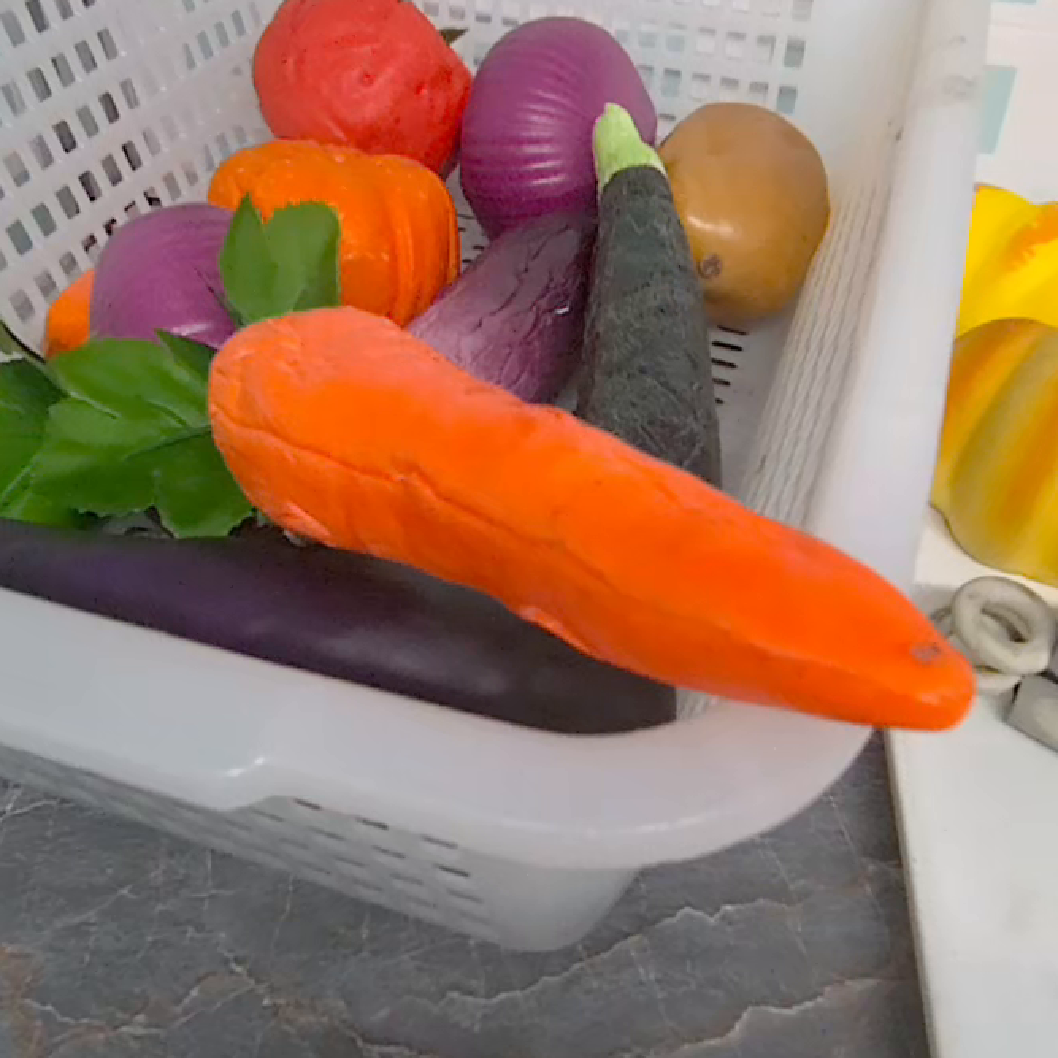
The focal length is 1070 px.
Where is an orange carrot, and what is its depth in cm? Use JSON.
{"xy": [389, 456], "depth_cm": 14.8}
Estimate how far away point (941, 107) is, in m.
0.22
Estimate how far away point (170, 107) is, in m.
0.35
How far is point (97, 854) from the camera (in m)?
0.22
